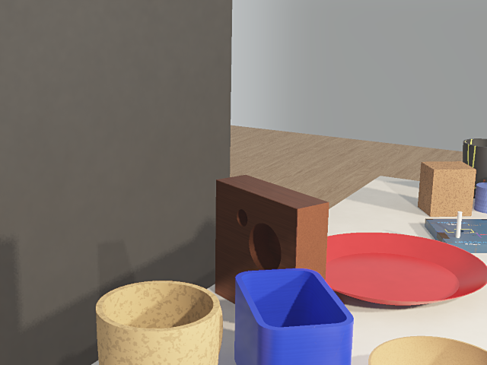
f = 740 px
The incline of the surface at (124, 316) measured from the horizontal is 89°.
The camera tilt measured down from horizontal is 15°.
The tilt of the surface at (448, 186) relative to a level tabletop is 90°.
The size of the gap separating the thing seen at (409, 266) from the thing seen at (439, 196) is 17.7 centimetres.
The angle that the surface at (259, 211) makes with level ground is 90°.
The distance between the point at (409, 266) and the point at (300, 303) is 27.0 centimetres.
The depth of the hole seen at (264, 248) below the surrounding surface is 2.7 centimetres.
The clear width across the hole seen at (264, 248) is 5.4 centimetres.
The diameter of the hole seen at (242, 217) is 1.9 centimetres.
